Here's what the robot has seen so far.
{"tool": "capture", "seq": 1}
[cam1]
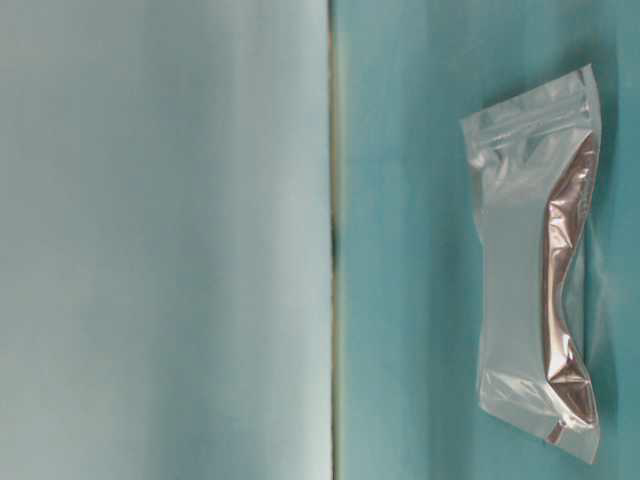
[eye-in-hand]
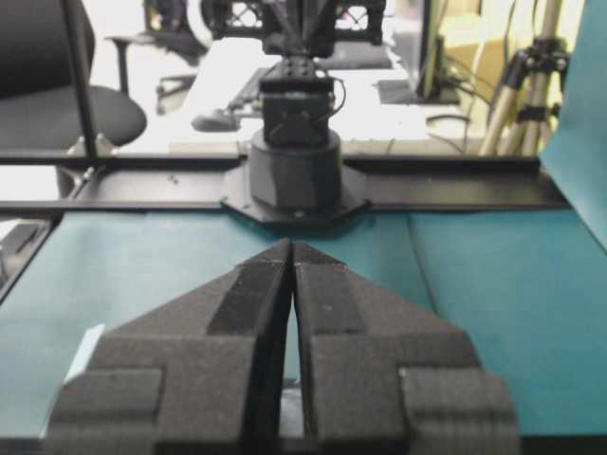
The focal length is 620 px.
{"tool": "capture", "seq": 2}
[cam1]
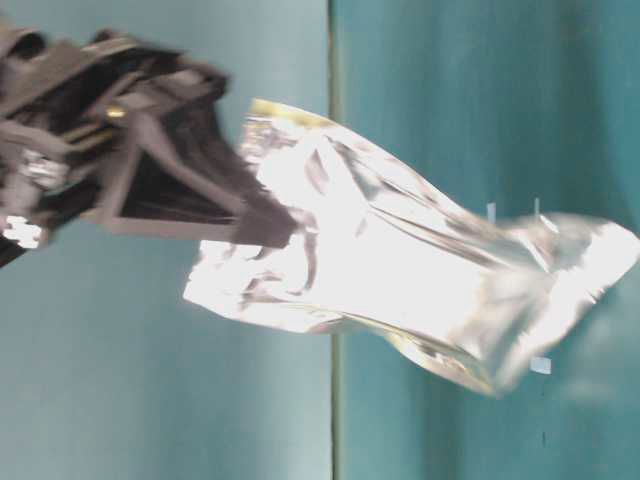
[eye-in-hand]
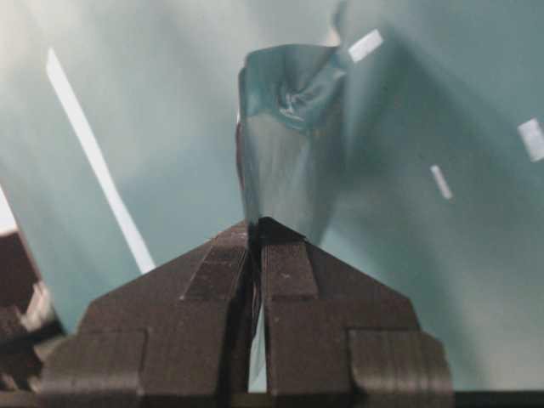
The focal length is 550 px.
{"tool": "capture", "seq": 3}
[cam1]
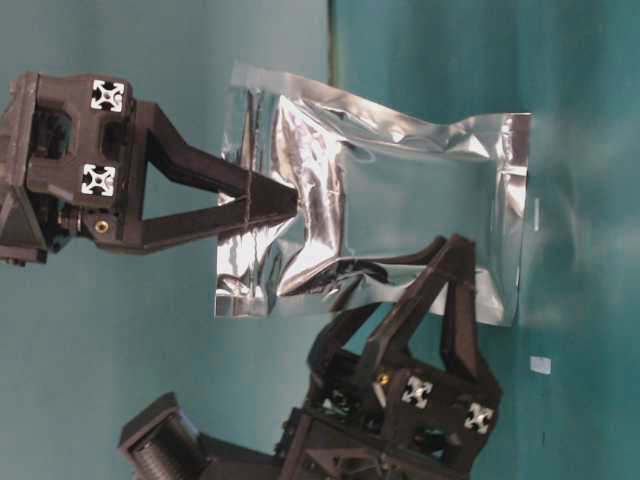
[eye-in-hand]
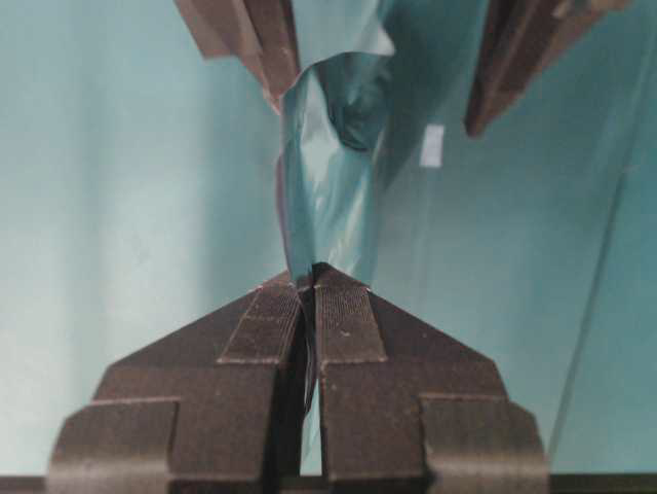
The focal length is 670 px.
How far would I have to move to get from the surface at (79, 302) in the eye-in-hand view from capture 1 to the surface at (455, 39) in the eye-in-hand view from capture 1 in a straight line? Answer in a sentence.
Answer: The surface at (455, 39) in the eye-in-hand view from capture 1 lies at a distance from the surface at (79, 302) in the eye-in-hand view from capture 1 of about 1.31 m.
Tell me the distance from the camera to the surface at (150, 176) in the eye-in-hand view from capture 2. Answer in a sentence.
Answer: In camera coordinates, the surface at (150, 176) in the eye-in-hand view from capture 2 has a depth of 0.37 m.
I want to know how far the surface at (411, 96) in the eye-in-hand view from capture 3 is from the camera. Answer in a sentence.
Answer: Along the camera's viewing axis, the surface at (411, 96) in the eye-in-hand view from capture 3 is 0.29 m out.
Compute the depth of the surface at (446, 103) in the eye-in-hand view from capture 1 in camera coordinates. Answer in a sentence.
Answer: The surface at (446, 103) in the eye-in-hand view from capture 1 lies at roughly 1.27 m from the camera.
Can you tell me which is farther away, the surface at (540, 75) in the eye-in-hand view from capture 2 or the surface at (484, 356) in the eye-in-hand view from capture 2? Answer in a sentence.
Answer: Comparing the surface at (484, 356) in the eye-in-hand view from capture 2 and the surface at (540, 75) in the eye-in-hand view from capture 2, the more distant object is the surface at (484, 356) in the eye-in-hand view from capture 2.
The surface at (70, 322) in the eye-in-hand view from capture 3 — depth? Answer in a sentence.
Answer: From where the picture was taken, the surface at (70, 322) in the eye-in-hand view from capture 3 is about 0.33 m away.
